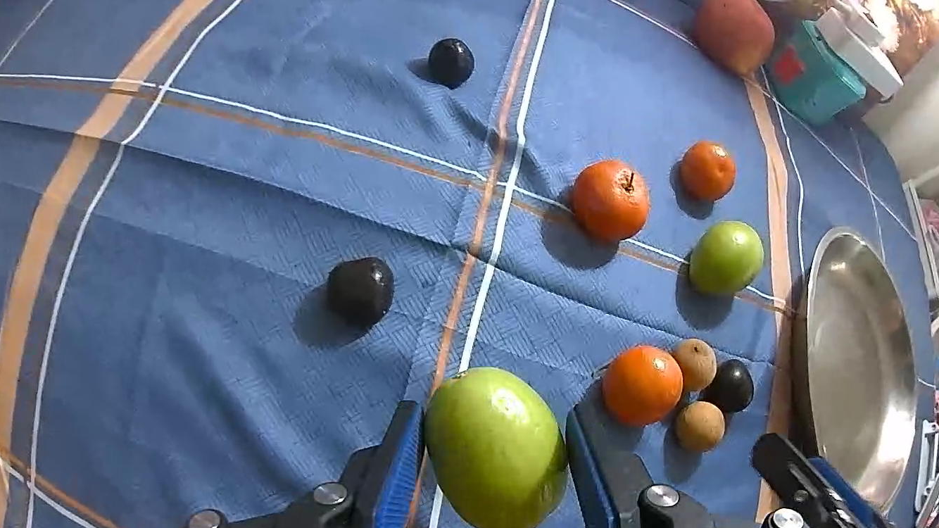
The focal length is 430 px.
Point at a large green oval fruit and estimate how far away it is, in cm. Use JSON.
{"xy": [495, 450], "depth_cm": 10.1}
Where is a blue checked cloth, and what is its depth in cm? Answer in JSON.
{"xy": [200, 196], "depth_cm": 16.1}
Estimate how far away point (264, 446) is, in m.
0.145
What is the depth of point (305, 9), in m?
0.202
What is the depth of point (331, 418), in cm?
15.7
